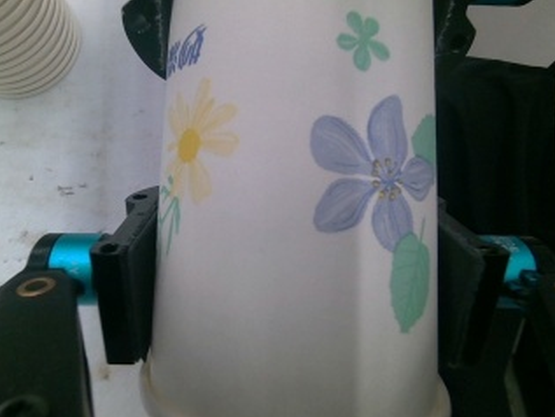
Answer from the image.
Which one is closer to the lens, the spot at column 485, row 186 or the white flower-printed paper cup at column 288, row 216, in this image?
The white flower-printed paper cup at column 288, row 216.
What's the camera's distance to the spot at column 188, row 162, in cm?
~6.0 centimetres.
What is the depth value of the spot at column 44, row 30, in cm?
~18.2 centimetres.
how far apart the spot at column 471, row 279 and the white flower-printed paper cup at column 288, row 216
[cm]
~3.9 centimetres.
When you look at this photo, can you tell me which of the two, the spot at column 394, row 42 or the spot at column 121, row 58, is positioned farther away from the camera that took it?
The spot at column 121, row 58.
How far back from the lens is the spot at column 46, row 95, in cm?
~20.9 centimetres.
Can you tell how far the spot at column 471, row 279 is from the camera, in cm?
~7.1 centimetres.
